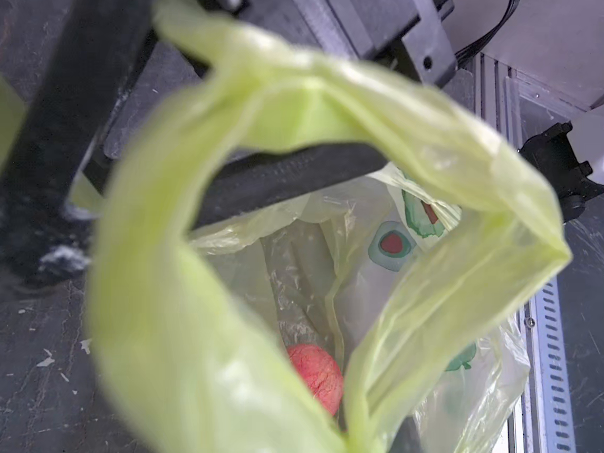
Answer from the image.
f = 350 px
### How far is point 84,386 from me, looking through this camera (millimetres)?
roughly 313 millimeters

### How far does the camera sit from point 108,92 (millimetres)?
roughly 72 millimeters

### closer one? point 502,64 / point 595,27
point 595,27

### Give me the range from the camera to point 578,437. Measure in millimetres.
roughly 347 millimeters

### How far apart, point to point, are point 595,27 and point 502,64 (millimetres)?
roughly 152 millimeters

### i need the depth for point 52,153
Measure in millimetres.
roughly 76 millimeters

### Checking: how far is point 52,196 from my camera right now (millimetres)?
roughly 79 millimeters

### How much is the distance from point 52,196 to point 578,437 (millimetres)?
roughly 500 millimeters

